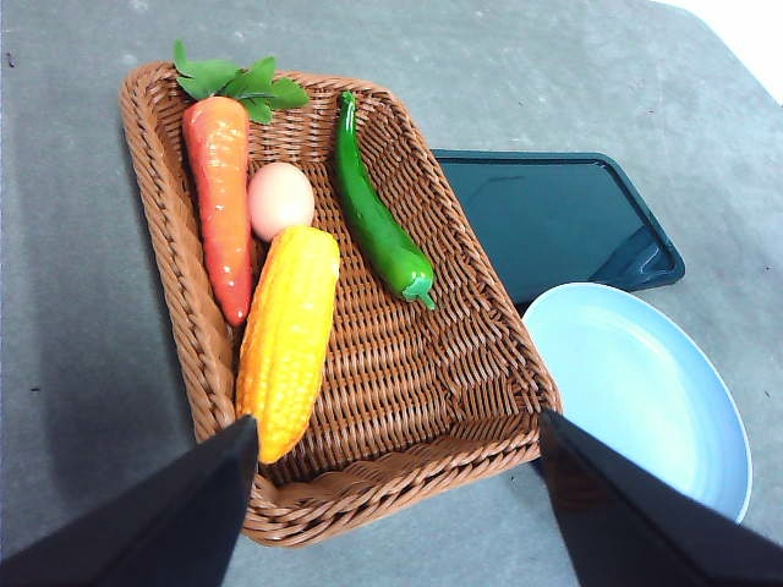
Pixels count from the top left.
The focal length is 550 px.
In this picture, how far from the camera is the corn located at 290,339, in centimetres?
Answer:
29 cm
In this picture, how far from the camera is the brown wicker basket located at 404,402, in centimetres?
Answer:
35 cm
In this picture, how far from the camera is the green pepper located at 378,225, in centimetres?
Answer:
39 cm
In this picture, how far from the camera is the carrot located at 220,203, in centimetres?
Answer:
33 cm
In this picture, how far from the camera is the pale egg located at 280,201, in centimetres?
Answer:
35 cm
What's the corn located at 290,339's width, in centimetres?
Answer:
4 cm
Tell me how far it is between the brown wicker basket located at 404,402 and the pale egg located at 280,201. In centimetres, please.
Answer:
15 cm
